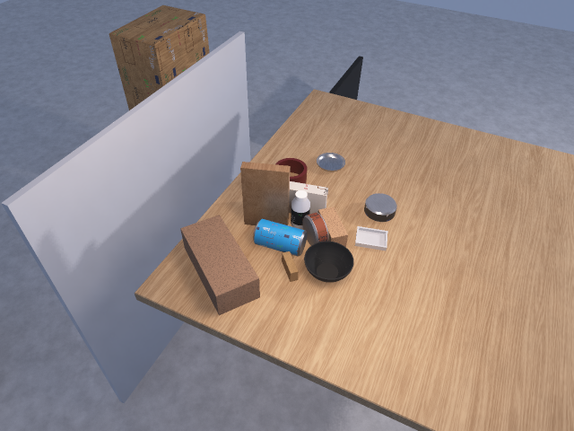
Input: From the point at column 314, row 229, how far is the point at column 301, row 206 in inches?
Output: 3.2
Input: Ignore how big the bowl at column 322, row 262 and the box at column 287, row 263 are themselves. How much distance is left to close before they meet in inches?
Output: 0.8
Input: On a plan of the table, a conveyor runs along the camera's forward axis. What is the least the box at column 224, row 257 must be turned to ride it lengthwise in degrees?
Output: 30
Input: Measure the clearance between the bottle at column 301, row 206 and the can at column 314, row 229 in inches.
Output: 0.3
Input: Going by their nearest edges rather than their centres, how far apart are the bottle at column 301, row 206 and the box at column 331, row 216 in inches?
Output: 0.9
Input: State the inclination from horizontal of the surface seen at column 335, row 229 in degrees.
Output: 0
